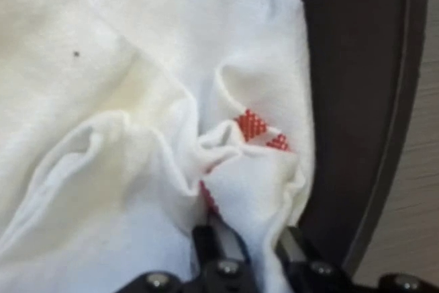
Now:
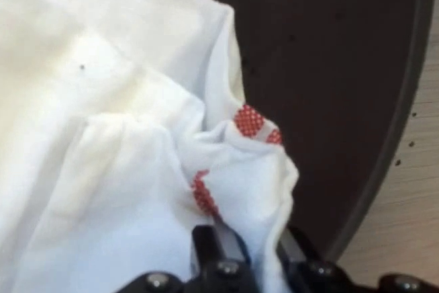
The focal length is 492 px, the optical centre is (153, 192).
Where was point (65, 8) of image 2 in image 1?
[169, 49]
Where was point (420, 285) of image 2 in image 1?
on the gripper
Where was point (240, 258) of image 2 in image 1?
on the gripper
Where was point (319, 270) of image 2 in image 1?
on the gripper
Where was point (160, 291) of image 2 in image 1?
on the gripper
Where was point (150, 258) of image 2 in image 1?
out of view
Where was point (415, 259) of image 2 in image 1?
out of view
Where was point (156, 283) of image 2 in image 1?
on the gripper
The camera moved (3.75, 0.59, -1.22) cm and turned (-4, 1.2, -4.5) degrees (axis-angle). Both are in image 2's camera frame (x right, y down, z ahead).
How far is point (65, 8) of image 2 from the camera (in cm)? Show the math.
In image 1: (169, 49)
Lens distortion: small
With the camera's turn undone = (169, 49) rotated by (4, -1.2, 4.5) degrees = (172, 12)
Disparity in x = 172 − 65 = 107 px
Pixels from centre = 172 − 153 = 19 px
Depth = (focal length × move right − pixels from centre × move ahead) / disparity = (492 × 3.75 − 19 × (-1.22)) / 107 = (1845 − (-23.18)) / 107 = 1868.18 / 107 = 17.5 cm
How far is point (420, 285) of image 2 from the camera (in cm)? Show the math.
In image 1: it moves with the camera, so can't triangulate
Estimated depth ≈ 12.1 cm
